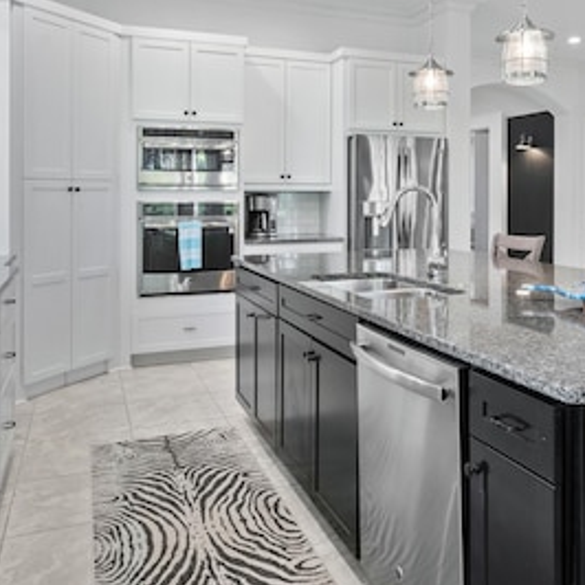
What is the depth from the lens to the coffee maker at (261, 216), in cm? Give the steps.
Edge pixels: (261, 192), (261, 239)
True size across the line of sight: about 39.2 cm
Size in pixels = 239 - 192 = 47 px
Focal length: about 660 px
Distance from the camera = focal length * true size / size in pixels = 660 * 39.2 / 47 = 550.5 cm
